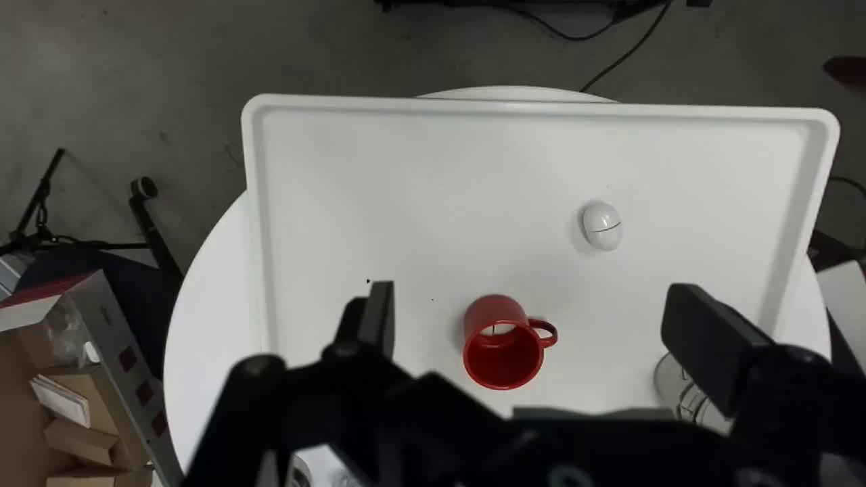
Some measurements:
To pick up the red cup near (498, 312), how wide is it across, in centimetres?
~11.1 centimetres

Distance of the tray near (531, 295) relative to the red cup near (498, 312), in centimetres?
~5.6 centimetres

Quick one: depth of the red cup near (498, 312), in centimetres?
~60.2 centimetres

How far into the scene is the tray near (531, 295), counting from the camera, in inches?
~24.8 inches

